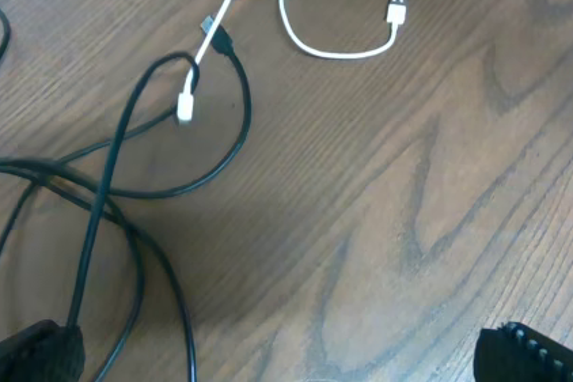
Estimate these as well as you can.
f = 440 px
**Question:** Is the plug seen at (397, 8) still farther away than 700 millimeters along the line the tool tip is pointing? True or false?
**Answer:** false

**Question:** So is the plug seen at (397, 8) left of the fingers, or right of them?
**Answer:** right

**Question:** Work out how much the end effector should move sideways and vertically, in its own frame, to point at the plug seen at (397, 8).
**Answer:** 96 millimeters right / 48 millimeters up

